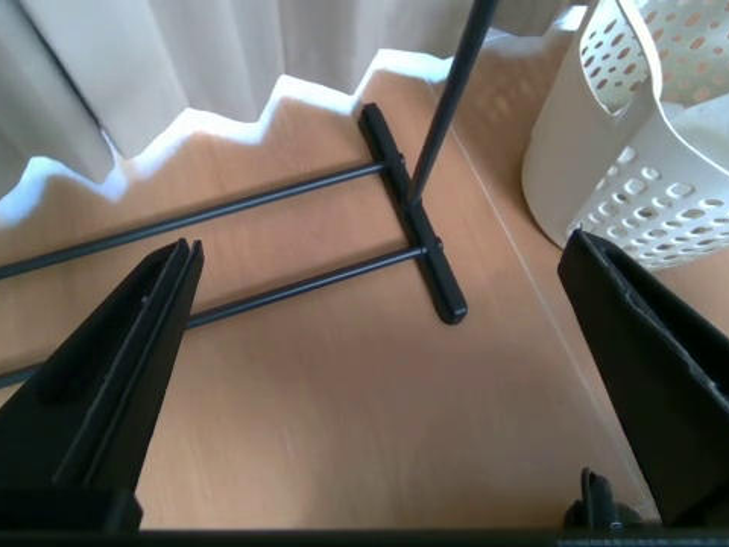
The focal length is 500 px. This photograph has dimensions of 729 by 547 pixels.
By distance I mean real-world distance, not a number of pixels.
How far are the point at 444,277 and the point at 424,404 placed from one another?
0.651 feet

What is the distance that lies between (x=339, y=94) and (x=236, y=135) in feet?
0.687

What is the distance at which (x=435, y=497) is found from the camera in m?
0.701

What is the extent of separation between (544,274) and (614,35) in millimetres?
380

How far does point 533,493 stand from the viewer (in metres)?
0.714

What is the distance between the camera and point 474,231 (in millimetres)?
859

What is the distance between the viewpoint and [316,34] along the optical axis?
0.790 meters

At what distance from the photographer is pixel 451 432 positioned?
736mm

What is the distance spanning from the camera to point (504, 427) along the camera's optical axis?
744 millimetres

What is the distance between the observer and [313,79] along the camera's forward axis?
88.2cm

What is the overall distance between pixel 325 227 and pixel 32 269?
468 mm

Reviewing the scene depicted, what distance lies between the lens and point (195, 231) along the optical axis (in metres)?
0.807

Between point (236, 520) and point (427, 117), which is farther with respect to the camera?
point (427, 117)

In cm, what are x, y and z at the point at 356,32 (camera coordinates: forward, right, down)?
(76.9, -1.4, -37.4)

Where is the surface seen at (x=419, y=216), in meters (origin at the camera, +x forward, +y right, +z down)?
(0.827, 0.090, -0.094)

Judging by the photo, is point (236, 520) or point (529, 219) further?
point (529, 219)

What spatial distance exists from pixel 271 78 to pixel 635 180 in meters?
0.577

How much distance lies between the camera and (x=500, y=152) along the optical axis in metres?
0.925

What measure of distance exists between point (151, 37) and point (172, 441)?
57.5 centimetres

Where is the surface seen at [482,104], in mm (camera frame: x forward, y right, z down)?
(962, 224, -325)
